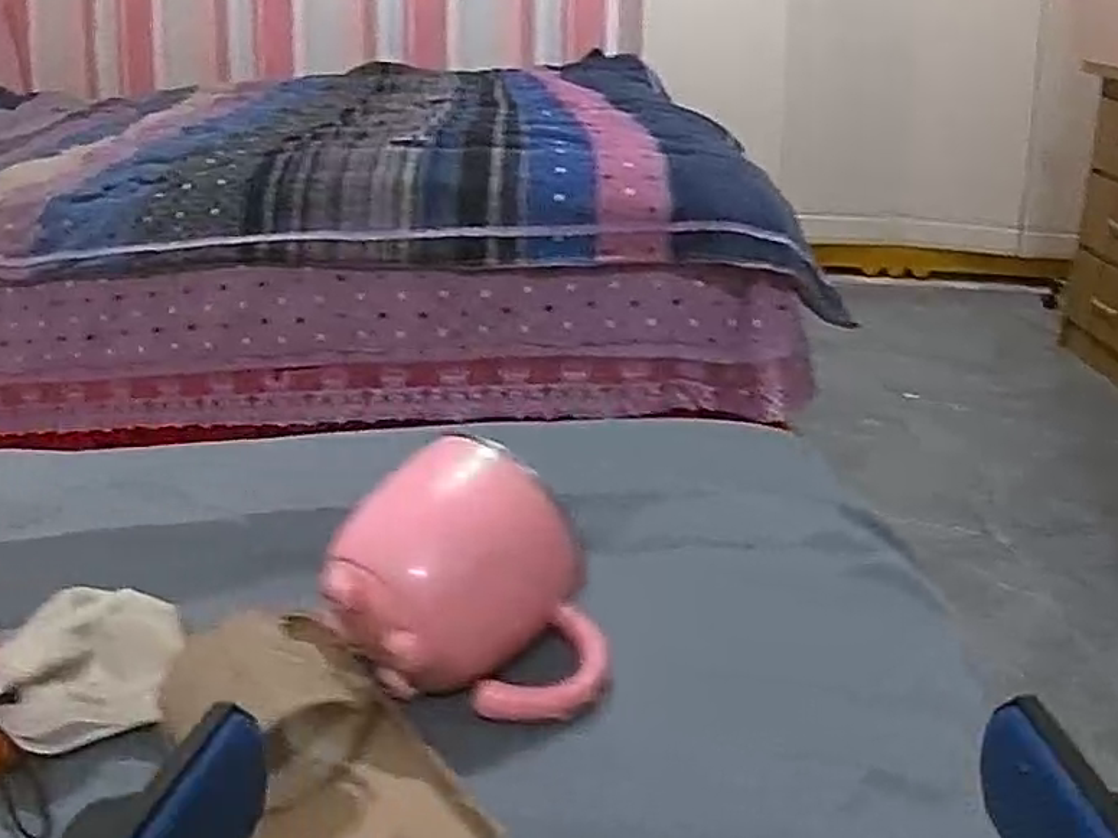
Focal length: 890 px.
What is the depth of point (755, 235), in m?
1.021
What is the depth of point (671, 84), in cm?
222.6
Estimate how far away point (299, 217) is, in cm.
99.9
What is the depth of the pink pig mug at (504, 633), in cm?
29.8
